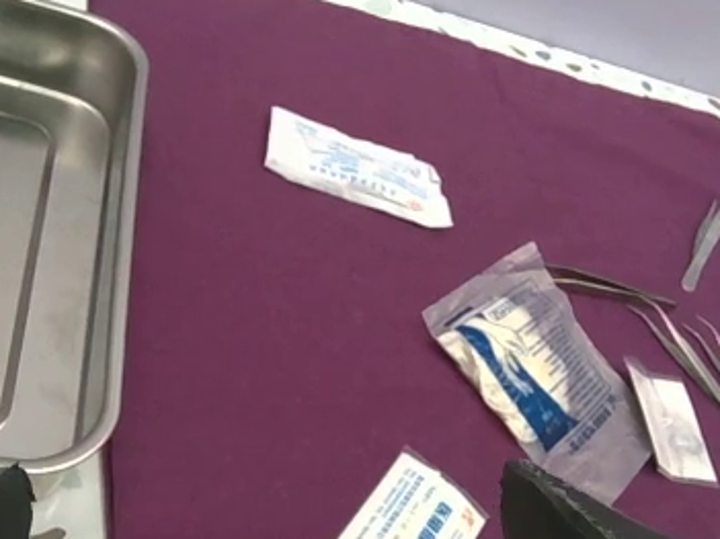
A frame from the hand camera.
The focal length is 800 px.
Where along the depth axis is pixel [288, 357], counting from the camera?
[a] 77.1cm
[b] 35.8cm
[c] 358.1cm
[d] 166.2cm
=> b
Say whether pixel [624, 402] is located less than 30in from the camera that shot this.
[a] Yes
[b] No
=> a
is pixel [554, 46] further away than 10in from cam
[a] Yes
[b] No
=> a
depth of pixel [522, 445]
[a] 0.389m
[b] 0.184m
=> a
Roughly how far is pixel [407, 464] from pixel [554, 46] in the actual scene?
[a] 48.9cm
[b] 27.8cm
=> a
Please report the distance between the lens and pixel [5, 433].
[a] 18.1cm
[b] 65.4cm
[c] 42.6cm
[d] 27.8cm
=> d
